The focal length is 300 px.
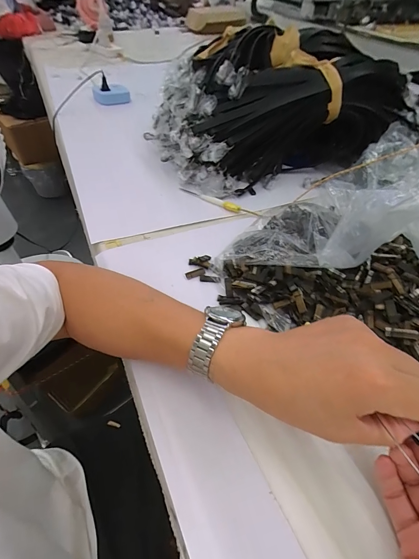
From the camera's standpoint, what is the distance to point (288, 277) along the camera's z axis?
1.285 ft

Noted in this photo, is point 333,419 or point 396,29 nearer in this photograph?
point 333,419

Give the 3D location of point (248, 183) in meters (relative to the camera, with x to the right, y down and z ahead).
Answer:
(0.079, -0.197, 0.610)

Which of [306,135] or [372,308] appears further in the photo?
[306,135]

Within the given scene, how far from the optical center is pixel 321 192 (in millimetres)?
566

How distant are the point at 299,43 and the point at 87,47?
103.8cm

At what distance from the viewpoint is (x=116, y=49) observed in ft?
4.021

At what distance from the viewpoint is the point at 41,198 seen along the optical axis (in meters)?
1.771

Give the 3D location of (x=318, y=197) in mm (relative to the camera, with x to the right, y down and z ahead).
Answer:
(209, -158, 570)

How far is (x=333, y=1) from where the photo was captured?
1.278m

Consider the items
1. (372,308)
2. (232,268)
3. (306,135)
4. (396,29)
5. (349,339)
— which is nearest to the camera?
(349,339)

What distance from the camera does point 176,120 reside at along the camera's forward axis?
0.580m

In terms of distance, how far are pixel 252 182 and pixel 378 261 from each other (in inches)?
12.06

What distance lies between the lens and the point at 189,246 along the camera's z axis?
49.6 centimetres

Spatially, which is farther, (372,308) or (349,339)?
(372,308)

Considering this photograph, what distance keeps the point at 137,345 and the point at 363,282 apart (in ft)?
0.938

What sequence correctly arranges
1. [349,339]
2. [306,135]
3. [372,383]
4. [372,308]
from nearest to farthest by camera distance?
[372,383], [349,339], [372,308], [306,135]

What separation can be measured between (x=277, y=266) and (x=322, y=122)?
351mm

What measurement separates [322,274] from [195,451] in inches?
10.16

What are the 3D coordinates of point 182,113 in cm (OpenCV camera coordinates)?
(-5.2, -31.4, 56.5)

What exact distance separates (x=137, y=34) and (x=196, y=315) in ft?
5.881

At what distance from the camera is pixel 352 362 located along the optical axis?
187 millimetres

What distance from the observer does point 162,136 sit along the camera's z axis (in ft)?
2.095
